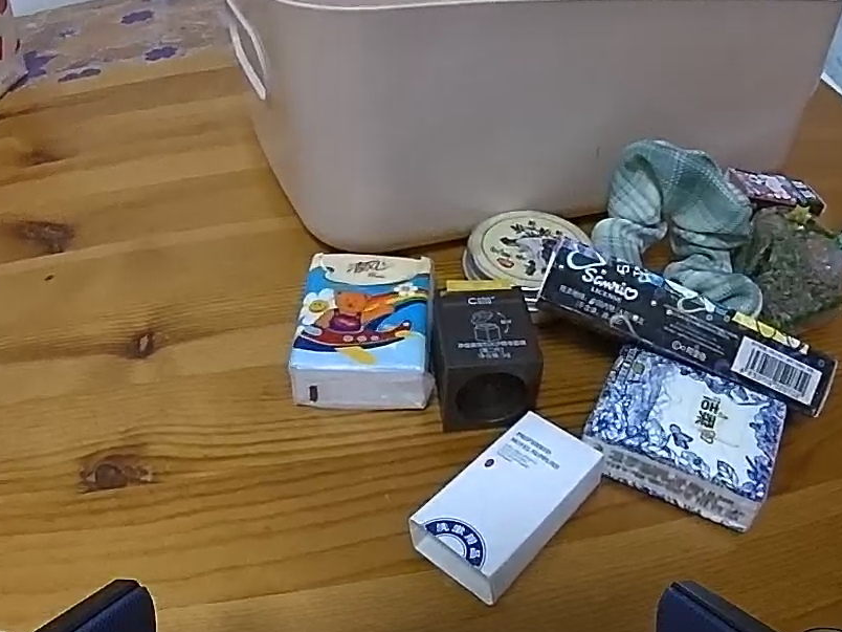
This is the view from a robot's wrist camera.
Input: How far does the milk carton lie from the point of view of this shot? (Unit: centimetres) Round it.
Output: No milk carton in view
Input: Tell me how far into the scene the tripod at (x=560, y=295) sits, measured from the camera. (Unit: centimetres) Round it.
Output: Not in the image
Input: Is a white box visible? (yes/no)
Output: Yes
Input: Point to the long black carton.
Output: (x=688, y=324)
Input: Can you see the cartoon tissue pack? (yes/no)
Output: Yes
